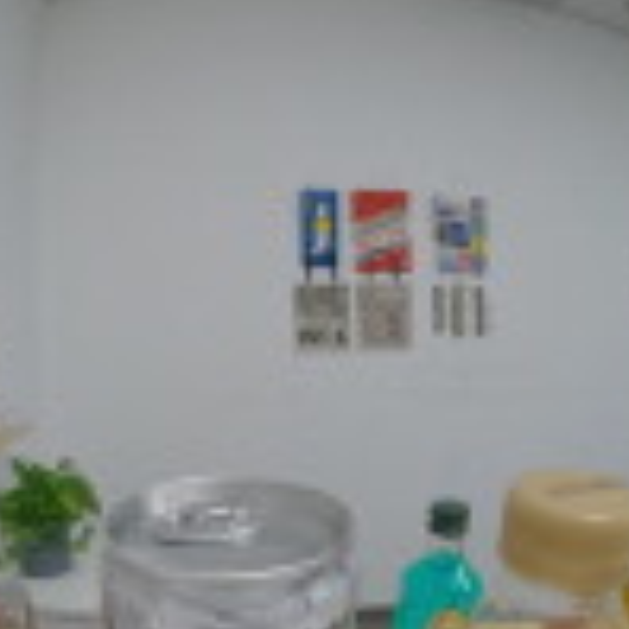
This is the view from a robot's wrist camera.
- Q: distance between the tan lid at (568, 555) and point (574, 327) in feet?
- Roughly 7.1 ft.
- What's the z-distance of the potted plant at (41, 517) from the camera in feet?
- Approximately 3.7 ft.
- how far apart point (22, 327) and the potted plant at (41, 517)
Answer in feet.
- The distance is about 2.7 ft.
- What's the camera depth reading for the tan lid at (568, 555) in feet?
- About 0.3 ft.
